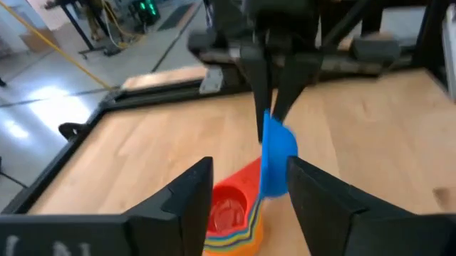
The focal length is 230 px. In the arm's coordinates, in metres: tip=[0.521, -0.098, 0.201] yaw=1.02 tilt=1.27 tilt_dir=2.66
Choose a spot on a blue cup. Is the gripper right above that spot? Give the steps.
Blue cup: at (276, 161)
Going straight down, the gripper lands: below the image
Offset right in the image ≈ 0.014 m
Offset up in the image ≈ 0.024 m
Image right, in the arm's axes = (cos(yaw), sin(yaw)) = (cos(1.02), sin(1.02)) = (0.523, 0.852)
Image up, in the arm's axes = (-sin(yaw), cos(yaw)) = (-0.852, 0.523)
Move = offset right * image right + offset up * image up = 0.014 * (0.523, 0.852) + 0.024 * (-0.852, 0.523) = (-0.013, 0.024) m
New position = tip + move = (0.521, -0.098) + (-0.013, 0.024) = (0.508, -0.074) m
Distance to move = sqrt((-0.013)^2 + 0.024^2) = 0.027 m
Lined up (within 0.02 m)? 0.027 >= 0.02, so no
